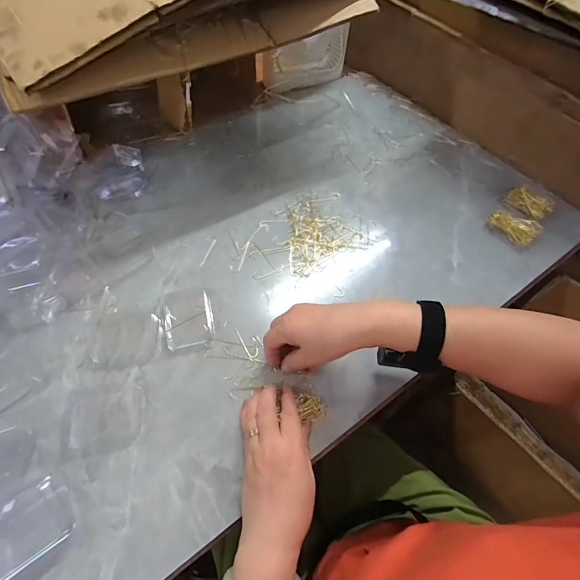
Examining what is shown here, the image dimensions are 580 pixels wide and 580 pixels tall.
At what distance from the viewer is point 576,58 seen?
564 mm

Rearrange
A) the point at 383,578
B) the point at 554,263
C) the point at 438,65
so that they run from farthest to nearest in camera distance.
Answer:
the point at 438,65 > the point at 554,263 > the point at 383,578

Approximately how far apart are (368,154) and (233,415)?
542 mm

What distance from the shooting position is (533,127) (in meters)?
0.661

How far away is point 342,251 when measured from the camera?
1.797 feet

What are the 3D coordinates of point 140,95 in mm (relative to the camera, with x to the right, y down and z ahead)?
(-293, -382, 696)

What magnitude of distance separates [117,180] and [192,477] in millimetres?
464

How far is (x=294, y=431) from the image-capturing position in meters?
0.357

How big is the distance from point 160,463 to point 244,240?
319 millimetres

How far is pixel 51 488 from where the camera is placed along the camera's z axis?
1.131 feet

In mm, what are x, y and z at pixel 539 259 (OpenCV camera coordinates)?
(397, -49, 565)

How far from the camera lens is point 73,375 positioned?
1.373ft

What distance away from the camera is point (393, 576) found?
287mm

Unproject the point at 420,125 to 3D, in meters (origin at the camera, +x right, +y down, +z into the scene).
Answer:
(0.280, -0.353, 0.761)

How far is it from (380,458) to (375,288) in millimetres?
275

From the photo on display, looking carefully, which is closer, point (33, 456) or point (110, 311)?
point (33, 456)

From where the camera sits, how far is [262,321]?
46.9 cm

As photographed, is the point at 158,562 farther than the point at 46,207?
No

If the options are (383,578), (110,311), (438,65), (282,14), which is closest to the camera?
(383,578)

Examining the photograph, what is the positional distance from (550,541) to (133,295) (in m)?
0.479

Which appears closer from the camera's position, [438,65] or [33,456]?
[33,456]

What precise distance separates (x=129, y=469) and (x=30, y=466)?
101 mm

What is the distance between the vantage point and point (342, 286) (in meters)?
0.509
